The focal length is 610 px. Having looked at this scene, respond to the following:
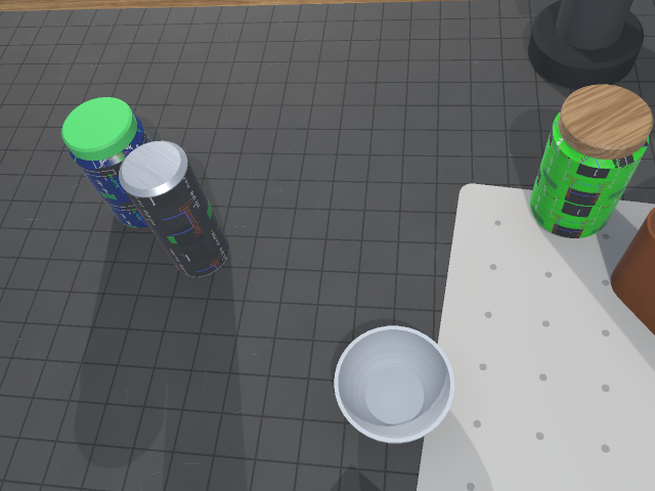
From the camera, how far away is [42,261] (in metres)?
0.582

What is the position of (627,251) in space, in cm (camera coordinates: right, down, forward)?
(23.2, 0.4, 46.8)

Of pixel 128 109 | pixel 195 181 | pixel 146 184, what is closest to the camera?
pixel 146 184

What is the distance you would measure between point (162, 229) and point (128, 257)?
0.111 metres

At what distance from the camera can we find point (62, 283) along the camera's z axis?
56.7 cm

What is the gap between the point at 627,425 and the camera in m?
0.447

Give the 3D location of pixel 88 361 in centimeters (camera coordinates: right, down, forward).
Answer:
(-20.6, 10.0, 52.3)

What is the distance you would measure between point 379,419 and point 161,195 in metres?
0.236

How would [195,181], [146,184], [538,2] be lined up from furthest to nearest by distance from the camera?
1. [538,2]
2. [195,181]
3. [146,184]

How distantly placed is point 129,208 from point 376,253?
22.9 centimetres

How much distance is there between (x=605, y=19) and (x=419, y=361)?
367 mm

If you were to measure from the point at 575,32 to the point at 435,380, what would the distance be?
0.369m

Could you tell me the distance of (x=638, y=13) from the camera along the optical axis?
663 millimetres

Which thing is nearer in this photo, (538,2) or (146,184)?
(146,184)

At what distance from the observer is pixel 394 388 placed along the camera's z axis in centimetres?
47.6

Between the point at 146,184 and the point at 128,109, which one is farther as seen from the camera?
the point at 128,109

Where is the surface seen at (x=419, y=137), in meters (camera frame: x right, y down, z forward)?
(0.092, -0.109, 0.609)

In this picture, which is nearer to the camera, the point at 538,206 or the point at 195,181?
the point at 195,181

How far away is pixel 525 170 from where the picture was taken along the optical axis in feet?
1.884

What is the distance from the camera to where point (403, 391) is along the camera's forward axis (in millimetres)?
474

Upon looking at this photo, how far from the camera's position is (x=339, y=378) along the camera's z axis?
1.487 feet

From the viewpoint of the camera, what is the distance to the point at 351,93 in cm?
65.0

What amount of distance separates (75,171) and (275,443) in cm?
36.4
